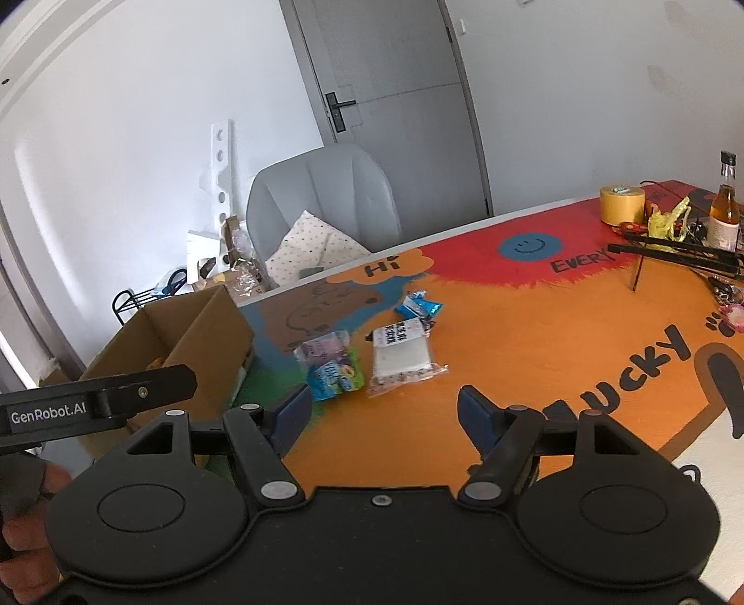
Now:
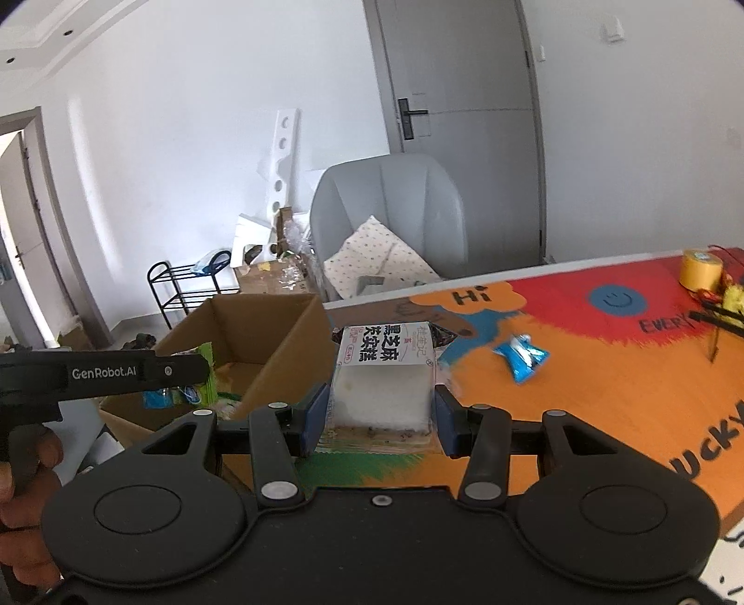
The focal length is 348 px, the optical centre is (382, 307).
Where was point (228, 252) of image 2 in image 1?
[184, 270]
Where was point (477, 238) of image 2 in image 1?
[421, 216]
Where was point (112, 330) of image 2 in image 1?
[89, 366]
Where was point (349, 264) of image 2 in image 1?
[289, 260]
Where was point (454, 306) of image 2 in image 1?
[364, 279]
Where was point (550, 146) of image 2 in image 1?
[483, 116]
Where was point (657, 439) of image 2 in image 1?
[566, 374]
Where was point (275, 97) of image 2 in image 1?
[207, 112]
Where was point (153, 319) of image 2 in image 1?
hidden
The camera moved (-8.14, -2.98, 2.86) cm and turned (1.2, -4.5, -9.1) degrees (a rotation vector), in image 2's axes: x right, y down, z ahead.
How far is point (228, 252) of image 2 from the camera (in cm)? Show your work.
Match in image 1: (184, 270)
Lens distortion: too large to triangulate
Estimated depth ≈ 190.4 cm
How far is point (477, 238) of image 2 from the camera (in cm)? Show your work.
Match in image 1: (421, 216)
Lens distortion: small
With the camera's turn undone = (421, 216) rotated by (-1.2, 4.5, 9.1) degrees = (462, 232)
Parallax in x = 462 - 477 = -15 px
Pixels from centre = 462 - 382 = 80 px
Depth = (focal length × move right - pixels from centre × move ahead) / parallax = (348 × (-8.14) - 80 × 2.86) / (-15) = (-2832.72 - 228.8) / (-15) = -3061.52 / (-15) = 204.1 cm
